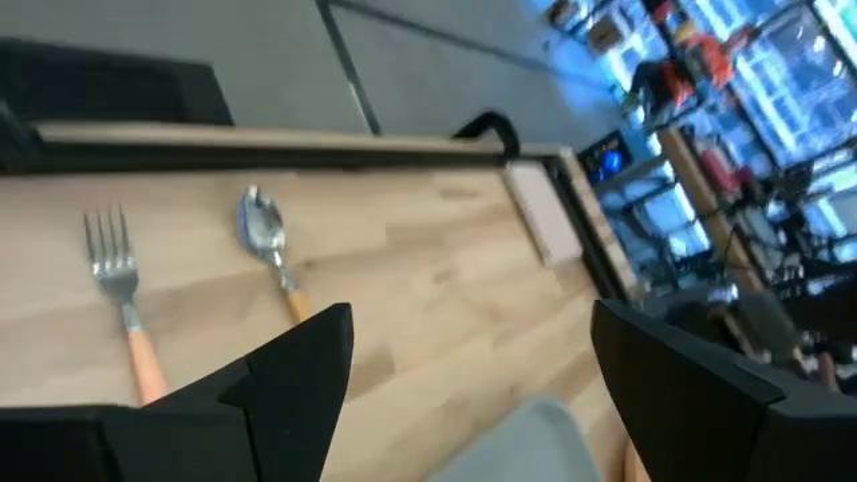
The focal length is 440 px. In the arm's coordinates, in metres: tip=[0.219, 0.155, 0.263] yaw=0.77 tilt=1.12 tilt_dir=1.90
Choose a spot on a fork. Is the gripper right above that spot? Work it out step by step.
Fork: at (111, 256)
Spot straight below the gripper: (170, 453)
Offset right in the image ≈ -0.078 m
Offset up in the image ≈ 0.119 m
Image right, in the arm's axes = (cos(yaw), sin(yaw)) = (cos(0.77), sin(0.77)) = (0.718, 0.696)
Image up, in the arm's axes = (-sin(yaw), cos(yaw)) = (-0.696, 0.718)
Move = offset right * image right + offset up * image up = -0.078 * (0.718, 0.696) + 0.119 * (-0.696, 0.718) = (-0.139, 0.031) m
New position = tip + move = (0.219, 0.155) + (-0.139, 0.031) = (0.080, 0.186) m
Length of the move = sqrt((-0.139)^2 + 0.031^2) = 0.142 m
Lined up (within 0.02 m)? 0.142 >= 0.02, so no
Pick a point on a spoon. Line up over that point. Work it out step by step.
Spoon: at (260, 220)
Spot straight below the gripper: (170, 453)
Offset right in the image ≈ 0.009 m
Offset up in the image ≈ 0.183 m
Image right, in the arm's axes = (cos(yaw), sin(yaw)) = (cos(0.77), sin(0.77)) = (0.718, 0.696)
Image up, in the arm's axes = (-sin(yaw), cos(yaw)) = (-0.696, 0.718)
Move = offset right * image right + offset up * image up = 0.009 * (0.718, 0.696) + 0.183 * (-0.696, 0.718) = (-0.121, 0.138) m
New position = tip + move = (0.219, 0.155) + (-0.121, 0.138) = (0.098, 0.293) m
Length of the move = sqrt((-0.121)^2 + 0.138^2) = 0.184 m
Lined up before moving (within 0.02 m)? 0.184 >= 0.02, so no
